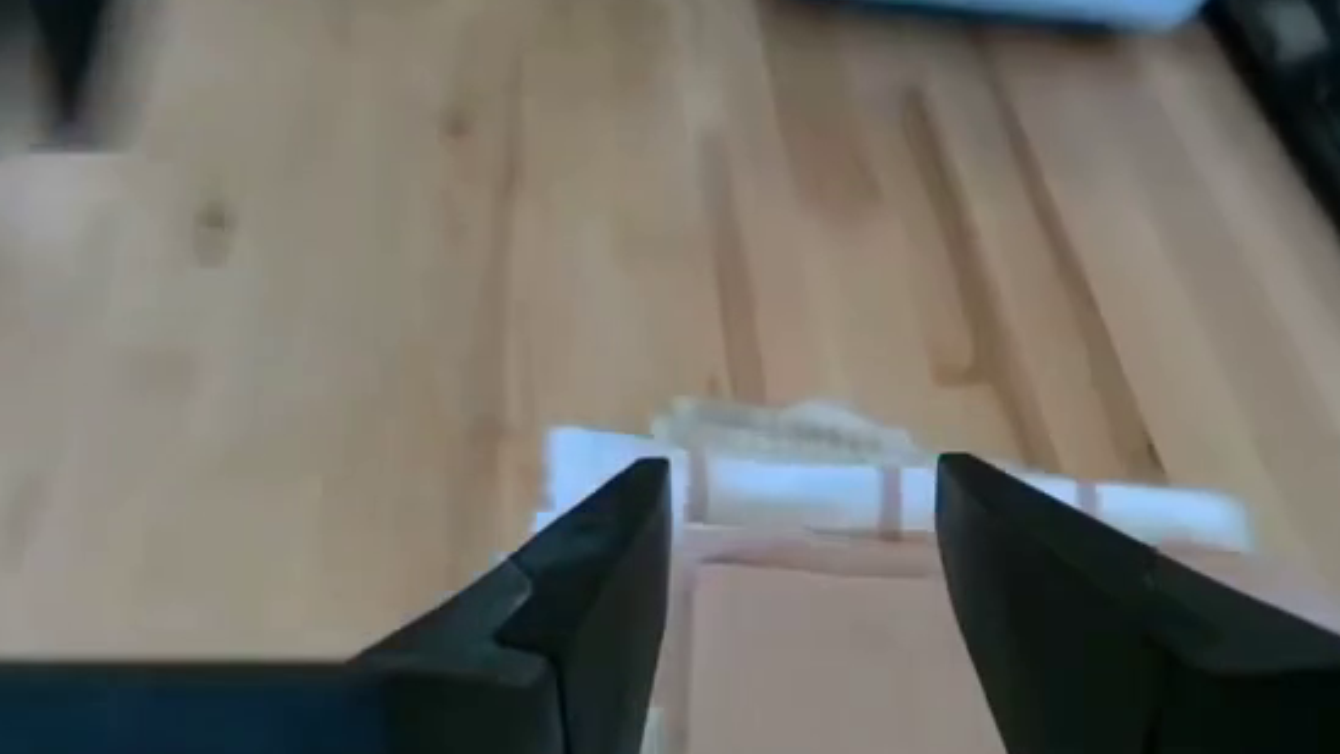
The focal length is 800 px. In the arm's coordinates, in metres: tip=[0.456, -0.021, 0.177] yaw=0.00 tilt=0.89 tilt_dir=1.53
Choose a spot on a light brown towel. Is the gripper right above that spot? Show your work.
Light brown towel: at (843, 662)
Going straight down, the gripper lands at: (742, 674)
Gap right in the picture ≈ 0.028 m
Gap up in the picture ≈ 0.003 m
Picture right, in the arm's axes = (cos(yaw), sin(yaw)) = (cos(0.00), sin(0.00)) = (1.000, 0.000)
Picture up, in the arm's axes = (-sin(yaw), cos(yaw)) = (0.000, 1.000)
Move = gap right × picture right + gap up × picture up = 0.028 × (1.000, 0.000) + 0.003 × (0.000, 1.000) = (0.028, 0.003) m
Goal = tip + move = (0.456, -0.021) + (0.028, 0.003) = (0.484, -0.018) m
Distance to move = √(0.028² + 0.003²) = 0.028 m
Lined up (within 0.02 m)? 0.028 ≥ 0.02, so no
